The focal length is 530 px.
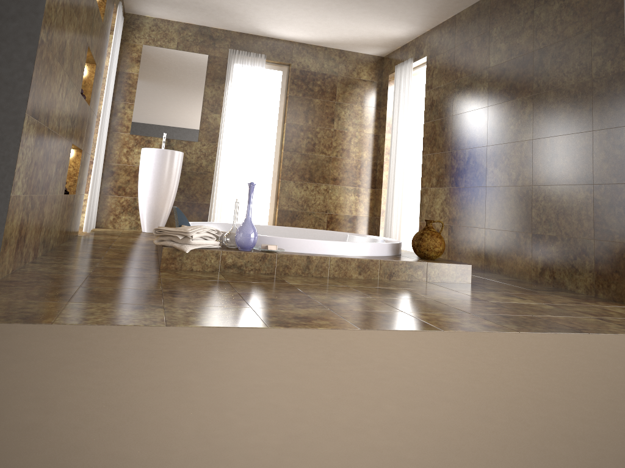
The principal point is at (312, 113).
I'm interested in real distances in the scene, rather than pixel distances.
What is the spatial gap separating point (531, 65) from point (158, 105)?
408cm

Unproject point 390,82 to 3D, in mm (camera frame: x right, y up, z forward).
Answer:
(1026, 397, 6901)

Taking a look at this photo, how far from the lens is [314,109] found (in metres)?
6.75

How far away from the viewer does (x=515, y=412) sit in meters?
1.18

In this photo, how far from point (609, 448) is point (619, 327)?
1553 millimetres

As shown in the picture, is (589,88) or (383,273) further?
(589,88)

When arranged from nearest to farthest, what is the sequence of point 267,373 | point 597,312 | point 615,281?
point 267,373
point 597,312
point 615,281

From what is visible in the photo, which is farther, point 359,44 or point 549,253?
point 359,44

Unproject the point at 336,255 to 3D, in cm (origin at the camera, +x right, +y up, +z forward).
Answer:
(15, -92, 339)

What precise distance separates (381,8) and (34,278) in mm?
4124

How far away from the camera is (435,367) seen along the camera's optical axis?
4.84 ft

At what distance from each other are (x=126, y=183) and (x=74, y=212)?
1.72 metres

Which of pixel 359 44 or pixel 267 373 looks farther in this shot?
pixel 359 44

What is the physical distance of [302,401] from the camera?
113cm

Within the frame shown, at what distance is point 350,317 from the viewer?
2.06 metres

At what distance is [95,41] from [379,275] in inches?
109

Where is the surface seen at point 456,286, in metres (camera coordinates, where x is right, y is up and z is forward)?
(0.91, -1.09, 3.31)

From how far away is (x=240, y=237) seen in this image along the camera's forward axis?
3135 mm

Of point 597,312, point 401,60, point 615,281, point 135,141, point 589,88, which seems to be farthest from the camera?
point 401,60

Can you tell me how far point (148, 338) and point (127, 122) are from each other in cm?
486

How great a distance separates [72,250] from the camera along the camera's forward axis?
351 cm

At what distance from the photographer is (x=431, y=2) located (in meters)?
5.22

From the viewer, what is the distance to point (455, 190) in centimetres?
505
